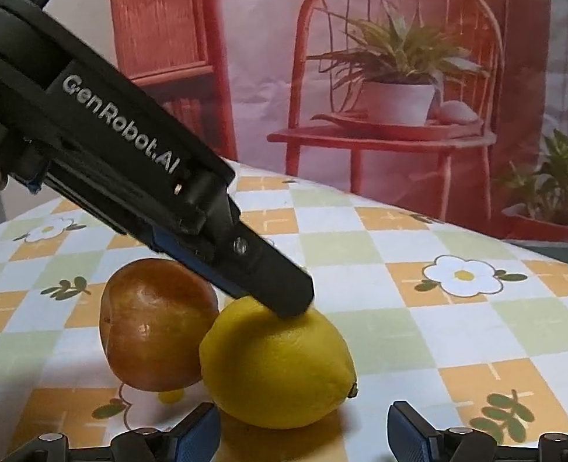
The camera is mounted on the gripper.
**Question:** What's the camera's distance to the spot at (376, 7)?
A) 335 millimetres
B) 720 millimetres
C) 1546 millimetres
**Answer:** B

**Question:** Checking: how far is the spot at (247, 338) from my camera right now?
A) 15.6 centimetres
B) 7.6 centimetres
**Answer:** A

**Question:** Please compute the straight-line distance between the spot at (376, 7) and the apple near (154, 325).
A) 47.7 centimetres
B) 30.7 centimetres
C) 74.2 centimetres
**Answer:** C

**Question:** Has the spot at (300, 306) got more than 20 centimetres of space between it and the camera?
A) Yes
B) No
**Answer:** B

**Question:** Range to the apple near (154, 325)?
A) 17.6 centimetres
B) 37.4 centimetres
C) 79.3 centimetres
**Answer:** A

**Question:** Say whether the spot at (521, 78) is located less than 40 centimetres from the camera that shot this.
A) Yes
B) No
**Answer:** B

